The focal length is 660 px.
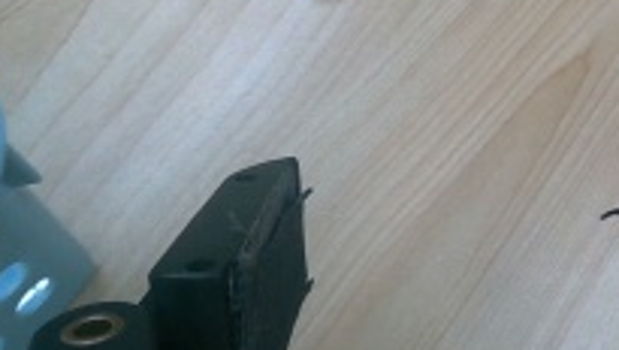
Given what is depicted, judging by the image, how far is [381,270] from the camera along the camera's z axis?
17.3 centimetres

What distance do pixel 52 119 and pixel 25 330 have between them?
5.9cm

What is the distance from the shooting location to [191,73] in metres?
0.195

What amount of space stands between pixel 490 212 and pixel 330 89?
0.191 feet

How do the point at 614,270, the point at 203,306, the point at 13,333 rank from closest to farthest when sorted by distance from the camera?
the point at 203,306 → the point at 13,333 → the point at 614,270

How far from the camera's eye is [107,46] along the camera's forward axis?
19.9 cm

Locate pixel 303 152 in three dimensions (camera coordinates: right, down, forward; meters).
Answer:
(-0.001, -0.006, 0.186)

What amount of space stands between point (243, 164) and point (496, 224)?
0.235 ft

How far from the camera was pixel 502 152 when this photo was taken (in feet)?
0.608

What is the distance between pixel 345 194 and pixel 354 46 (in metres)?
0.047

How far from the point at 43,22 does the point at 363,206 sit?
0.339 feet

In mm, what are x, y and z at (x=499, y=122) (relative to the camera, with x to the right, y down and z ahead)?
(56, -16, 189)

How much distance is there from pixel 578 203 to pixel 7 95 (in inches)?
6.26

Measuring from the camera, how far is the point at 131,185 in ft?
0.599

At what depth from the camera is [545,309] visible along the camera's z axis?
168 millimetres

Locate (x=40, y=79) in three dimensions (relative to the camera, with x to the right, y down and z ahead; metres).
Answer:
(-0.071, -0.025, 0.194)

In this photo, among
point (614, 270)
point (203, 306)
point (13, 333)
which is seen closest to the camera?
point (203, 306)

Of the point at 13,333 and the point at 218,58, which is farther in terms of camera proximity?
the point at 218,58

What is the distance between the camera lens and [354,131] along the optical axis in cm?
18.8

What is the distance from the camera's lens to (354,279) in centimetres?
17.2

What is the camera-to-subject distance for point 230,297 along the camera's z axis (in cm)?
7.9

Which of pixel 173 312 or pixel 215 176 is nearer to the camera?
pixel 173 312
